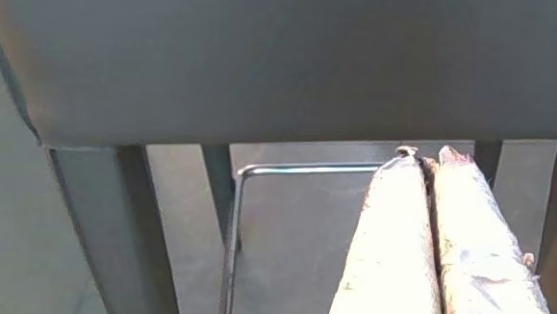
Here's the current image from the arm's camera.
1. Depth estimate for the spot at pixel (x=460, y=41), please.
Around 31.9 cm
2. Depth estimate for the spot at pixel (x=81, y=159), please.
Around 40.4 cm
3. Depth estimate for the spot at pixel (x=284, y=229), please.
Around 108.4 cm
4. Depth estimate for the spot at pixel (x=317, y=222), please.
Around 108.9 cm
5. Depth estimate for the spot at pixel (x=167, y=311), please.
Around 50.5 cm
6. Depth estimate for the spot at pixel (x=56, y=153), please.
Around 40.4 cm
